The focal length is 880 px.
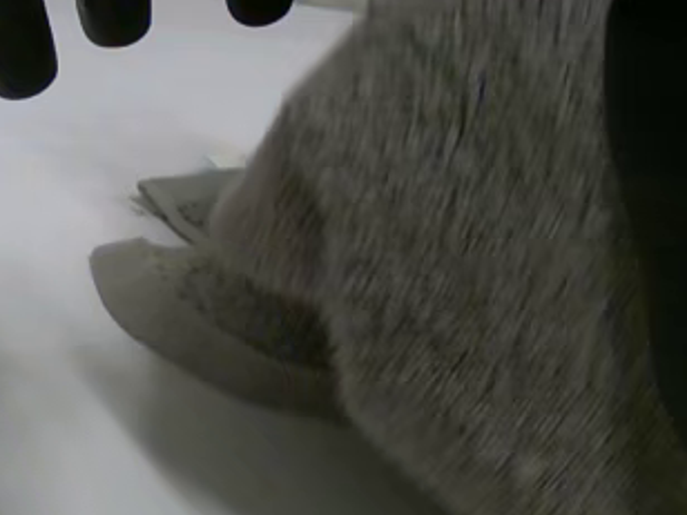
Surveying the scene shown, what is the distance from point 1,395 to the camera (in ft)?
0.719

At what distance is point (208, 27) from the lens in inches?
26.29

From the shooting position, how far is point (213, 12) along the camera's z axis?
725 mm

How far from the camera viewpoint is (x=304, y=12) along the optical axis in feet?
2.826

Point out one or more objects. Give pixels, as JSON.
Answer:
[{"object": "grey terry towel", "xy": [460, 324]}]

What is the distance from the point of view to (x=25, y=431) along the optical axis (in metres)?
0.211
